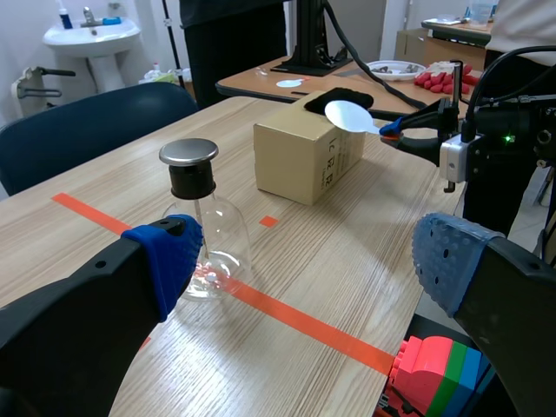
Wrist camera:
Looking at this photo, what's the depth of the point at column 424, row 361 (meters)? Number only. 0.247
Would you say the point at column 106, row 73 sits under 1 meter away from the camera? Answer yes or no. no
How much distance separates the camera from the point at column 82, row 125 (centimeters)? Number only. 65.6
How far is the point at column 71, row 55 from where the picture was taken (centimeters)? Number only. 210.4
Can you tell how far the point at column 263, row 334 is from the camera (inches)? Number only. 12.5
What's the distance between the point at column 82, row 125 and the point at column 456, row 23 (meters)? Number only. 2.136
